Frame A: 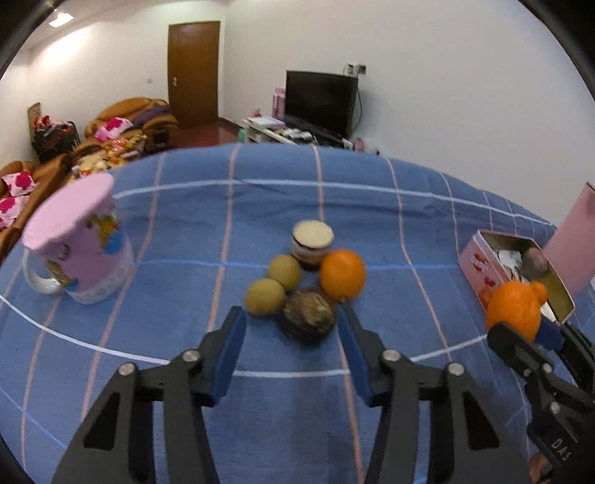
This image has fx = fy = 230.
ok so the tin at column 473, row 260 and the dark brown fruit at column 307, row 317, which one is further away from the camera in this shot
The tin.
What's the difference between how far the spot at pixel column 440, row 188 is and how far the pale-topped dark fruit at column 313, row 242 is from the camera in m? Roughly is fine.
0.06 m.
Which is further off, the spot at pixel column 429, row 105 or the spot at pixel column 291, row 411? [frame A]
The spot at pixel column 429, row 105.
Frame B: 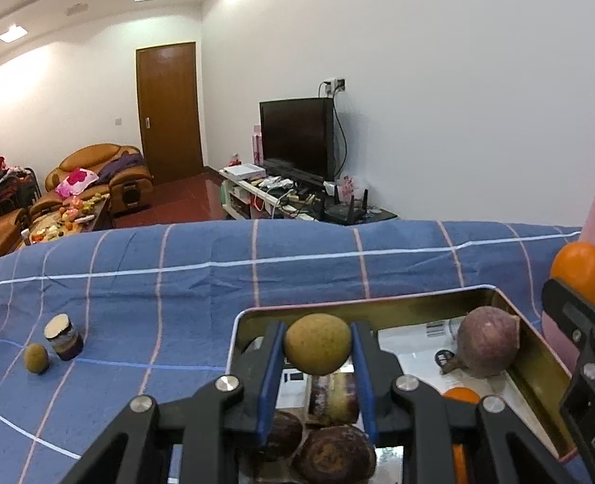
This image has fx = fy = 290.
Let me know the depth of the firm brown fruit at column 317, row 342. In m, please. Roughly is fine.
0.10 m.
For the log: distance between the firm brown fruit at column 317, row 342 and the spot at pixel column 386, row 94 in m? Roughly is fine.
1.35 m.
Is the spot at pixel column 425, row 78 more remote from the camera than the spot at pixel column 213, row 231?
Yes.
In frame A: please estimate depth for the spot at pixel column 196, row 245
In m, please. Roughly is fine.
0.20 m.
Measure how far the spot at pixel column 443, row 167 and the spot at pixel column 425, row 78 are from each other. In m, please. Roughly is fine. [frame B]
0.39 m.
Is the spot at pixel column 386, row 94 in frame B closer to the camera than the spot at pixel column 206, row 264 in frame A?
No.
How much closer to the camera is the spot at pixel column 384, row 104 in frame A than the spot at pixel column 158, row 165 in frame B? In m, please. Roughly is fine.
2.68 m.
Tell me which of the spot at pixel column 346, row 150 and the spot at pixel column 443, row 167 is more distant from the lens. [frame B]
The spot at pixel column 346, row 150.
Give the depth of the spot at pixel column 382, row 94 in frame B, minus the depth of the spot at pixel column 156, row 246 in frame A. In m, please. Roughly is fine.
0.99 m.
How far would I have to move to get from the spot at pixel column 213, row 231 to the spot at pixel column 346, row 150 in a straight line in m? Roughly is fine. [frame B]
1.38 m.
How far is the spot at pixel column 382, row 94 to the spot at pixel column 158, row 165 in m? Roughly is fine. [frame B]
3.57 m.
